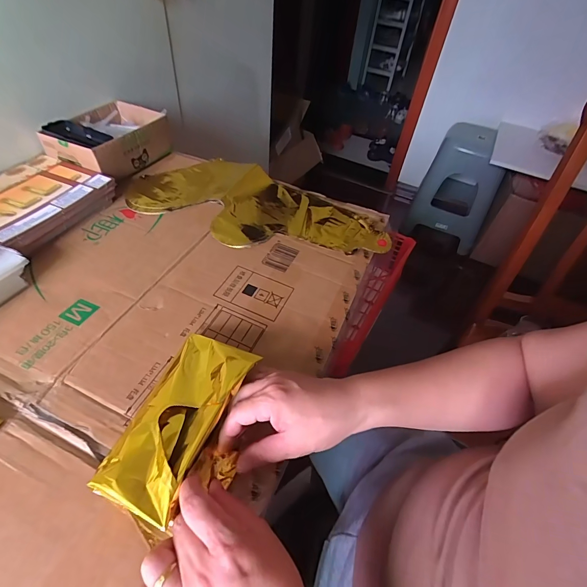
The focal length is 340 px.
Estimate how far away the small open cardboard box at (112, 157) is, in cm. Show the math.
Edge pixels: (50, 156), (164, 110)
Physical size: about 22.6 cm
Apparent size = sqrt((164 - 50)^2 + (156 - 110)^2) = 123 px
Distance from the camera = focal length * physical size / apparent size = 340 * 22.6 / 123 = 62.5 cm
